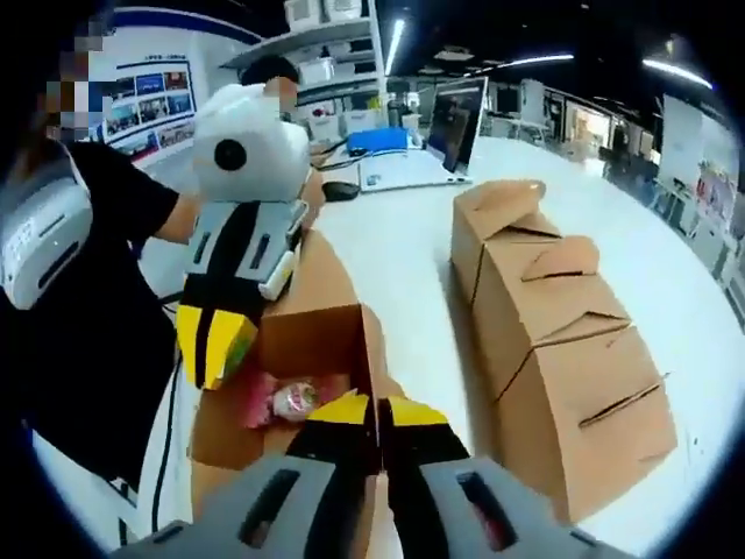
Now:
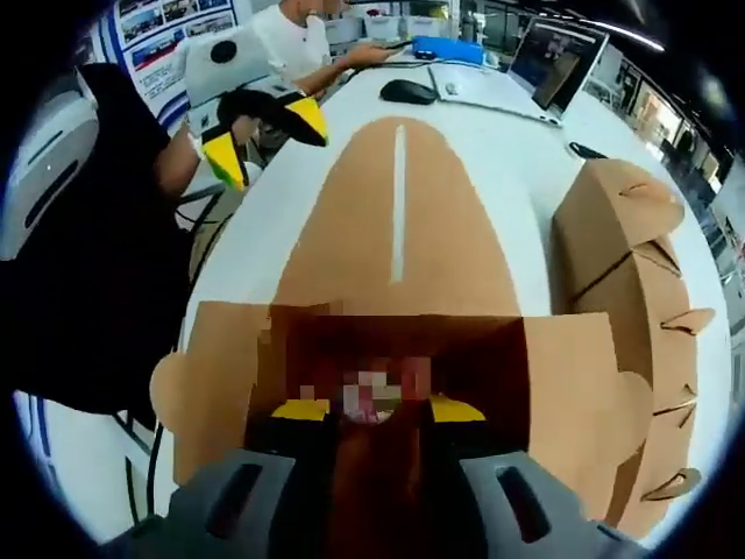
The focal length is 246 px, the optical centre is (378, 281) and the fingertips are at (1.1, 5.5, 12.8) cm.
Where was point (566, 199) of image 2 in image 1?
[452, 238]
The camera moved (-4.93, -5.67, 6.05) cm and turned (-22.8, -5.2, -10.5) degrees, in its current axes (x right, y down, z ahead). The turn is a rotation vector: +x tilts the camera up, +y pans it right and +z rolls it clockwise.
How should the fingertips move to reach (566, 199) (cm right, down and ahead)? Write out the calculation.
Same point in image 1: (452, 238)
Lens distortion: too large to triangulate
Estimated depth ≈ 17.1 cm
Right of the camera ≈ 17.6 cm
Down from the camera ≈ -7.6 cm
From the fingertips = (right, down, depth) − fingertips = (17.6, -7.6, 17.1) − (1.1, 5.5, 12.8) = (16.5, -13.1, 4.3) cm
Would closing now pinch that exact spot? no
